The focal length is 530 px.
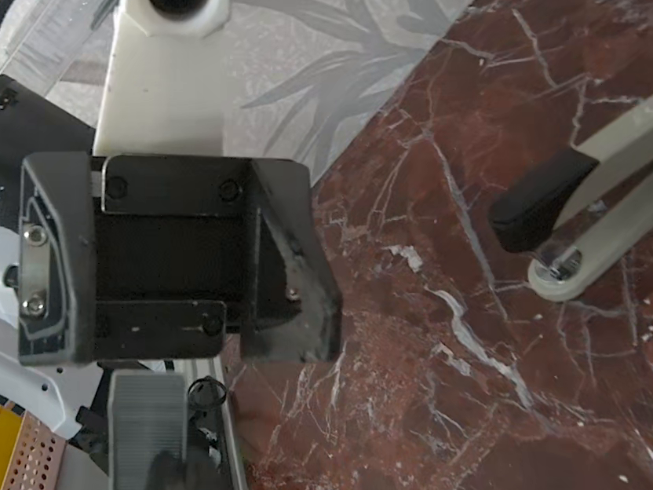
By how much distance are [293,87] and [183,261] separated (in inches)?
22.91

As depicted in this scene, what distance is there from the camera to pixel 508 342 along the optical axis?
41.0 centimetres

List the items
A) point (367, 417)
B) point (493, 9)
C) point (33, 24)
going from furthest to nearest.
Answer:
point (493, 9) > point (33, 24) > point (367, 417)

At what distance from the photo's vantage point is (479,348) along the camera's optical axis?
1.382 feet

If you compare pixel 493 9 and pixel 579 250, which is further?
pixel 493 9

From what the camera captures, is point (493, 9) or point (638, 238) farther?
point (493, 9)

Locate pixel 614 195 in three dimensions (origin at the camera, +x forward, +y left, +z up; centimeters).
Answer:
(41.4, -17.9, 3.5)

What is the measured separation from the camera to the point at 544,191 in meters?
0.364

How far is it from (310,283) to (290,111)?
639 mm

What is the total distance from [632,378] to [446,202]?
0.661 feet

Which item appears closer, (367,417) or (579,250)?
(579,250)

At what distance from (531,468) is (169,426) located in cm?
31.3

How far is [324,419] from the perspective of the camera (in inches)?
19.06

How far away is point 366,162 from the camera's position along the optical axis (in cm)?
64.1

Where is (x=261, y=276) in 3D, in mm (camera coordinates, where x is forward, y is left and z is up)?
(183, 23, -10)

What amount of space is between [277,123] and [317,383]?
0.367 m

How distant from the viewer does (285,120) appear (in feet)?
2.458

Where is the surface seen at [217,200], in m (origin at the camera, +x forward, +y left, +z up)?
(0.186, 0.039, 0.015)

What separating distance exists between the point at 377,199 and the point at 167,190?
1.399ft

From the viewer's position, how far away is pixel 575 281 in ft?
1.284

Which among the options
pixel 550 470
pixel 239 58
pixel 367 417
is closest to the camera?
pixel 550 470

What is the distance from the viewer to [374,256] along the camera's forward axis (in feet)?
1.798

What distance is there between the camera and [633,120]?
373 mm
